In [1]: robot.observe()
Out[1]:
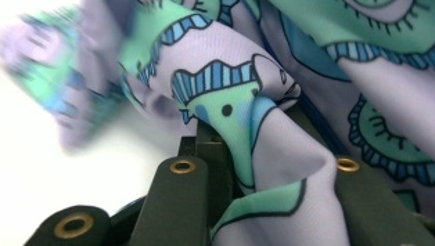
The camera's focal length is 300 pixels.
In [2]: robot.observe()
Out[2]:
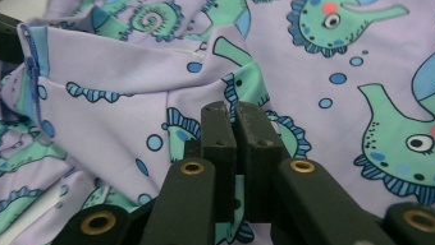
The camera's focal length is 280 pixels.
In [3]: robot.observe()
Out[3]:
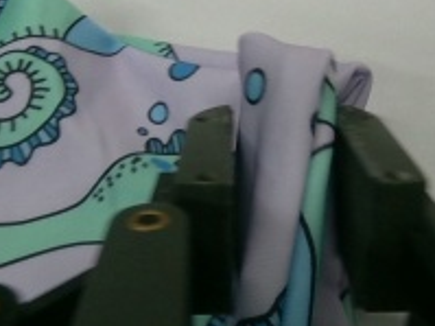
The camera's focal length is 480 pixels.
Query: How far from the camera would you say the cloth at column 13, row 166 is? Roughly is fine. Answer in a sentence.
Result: The range from the camera to the cloth at column 13, row 166 is 11 centimetres.
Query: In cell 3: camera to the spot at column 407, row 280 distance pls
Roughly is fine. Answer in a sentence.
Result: The distance between the lens and the spot at column 407, row 280 is 7 centimetres.
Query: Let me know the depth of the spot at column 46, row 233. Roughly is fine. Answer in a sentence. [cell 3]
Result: The depth at the spot at column 46, row 233 is 9 centimetres.
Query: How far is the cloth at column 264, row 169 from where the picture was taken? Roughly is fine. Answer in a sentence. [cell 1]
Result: The depth at the cloth at column 264, row 169 is 8 centimetres.
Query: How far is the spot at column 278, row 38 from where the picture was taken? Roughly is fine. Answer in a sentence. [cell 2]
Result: As far as I can tell, the spot at column 278, row 38 is 17 centimetres from the camera.
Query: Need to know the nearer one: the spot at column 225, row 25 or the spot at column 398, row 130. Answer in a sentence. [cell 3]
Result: Of the spot at column 225, row 25 and the spot at column 398, row 130, the camera is closer to the spot at column 398, row 130.
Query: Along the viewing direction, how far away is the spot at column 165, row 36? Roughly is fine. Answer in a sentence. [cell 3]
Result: Measured from the camera, the spot at column 165, row 36 is 14 centimetres away.
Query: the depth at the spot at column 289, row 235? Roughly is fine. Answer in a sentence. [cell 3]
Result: Measured from the camera, the spot at column 289, row 235 is 8 centimetres away.
